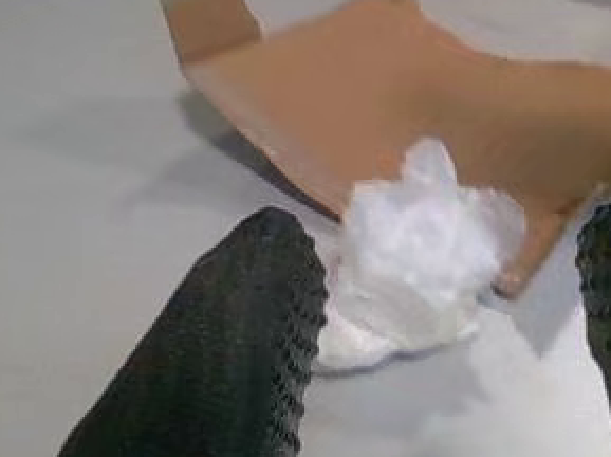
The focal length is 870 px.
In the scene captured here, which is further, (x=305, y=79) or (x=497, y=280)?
(x=305, y=79)

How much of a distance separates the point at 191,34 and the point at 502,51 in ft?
0.477

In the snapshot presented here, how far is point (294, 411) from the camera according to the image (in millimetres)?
80

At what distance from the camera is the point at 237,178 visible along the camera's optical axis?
0.348 meters

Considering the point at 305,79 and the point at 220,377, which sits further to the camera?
the point at 305,79

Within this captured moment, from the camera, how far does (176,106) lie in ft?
1.287

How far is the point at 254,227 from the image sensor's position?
0.316 feet

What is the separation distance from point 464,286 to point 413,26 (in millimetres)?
183

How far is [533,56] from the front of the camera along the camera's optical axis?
38.2 centimetres

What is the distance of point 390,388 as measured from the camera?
0.259 metres

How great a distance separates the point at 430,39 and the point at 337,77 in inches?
2.24

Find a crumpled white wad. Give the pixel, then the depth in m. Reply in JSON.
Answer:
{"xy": [415, 254], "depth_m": 0.248}

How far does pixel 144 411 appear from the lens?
0.224 ft

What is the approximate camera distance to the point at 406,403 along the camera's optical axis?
10.03 inches

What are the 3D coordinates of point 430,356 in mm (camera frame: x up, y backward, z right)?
(-39, -263, 38)

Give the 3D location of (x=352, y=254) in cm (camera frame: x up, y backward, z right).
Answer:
(-0.8, -25.8, 1.4)

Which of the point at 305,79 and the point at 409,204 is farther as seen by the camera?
the point at 305,79

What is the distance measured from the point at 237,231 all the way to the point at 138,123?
300 mm
